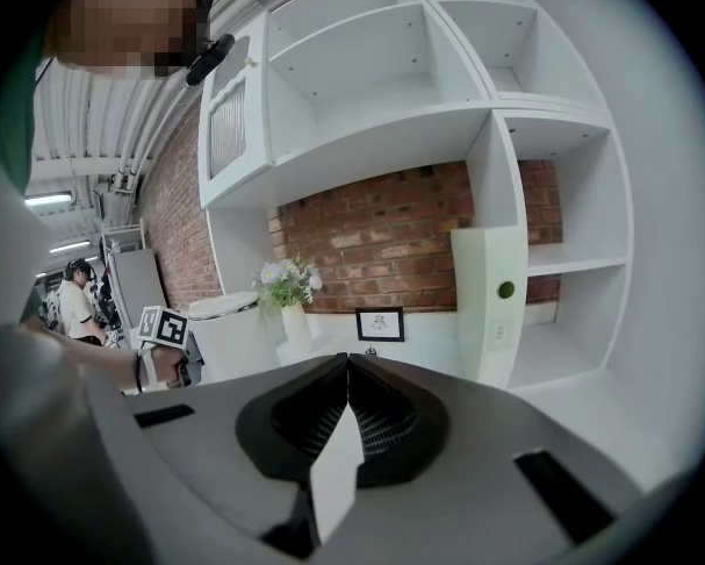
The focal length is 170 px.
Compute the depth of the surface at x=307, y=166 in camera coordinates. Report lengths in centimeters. roughly 33.4 centimeters
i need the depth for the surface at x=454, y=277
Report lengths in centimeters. roughly 53.4 centimeters
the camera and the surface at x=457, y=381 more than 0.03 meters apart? yes
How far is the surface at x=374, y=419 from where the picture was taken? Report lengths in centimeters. roughly 8.4 centimeters
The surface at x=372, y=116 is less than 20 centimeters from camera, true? no
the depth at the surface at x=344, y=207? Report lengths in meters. roughly 0.586 meters
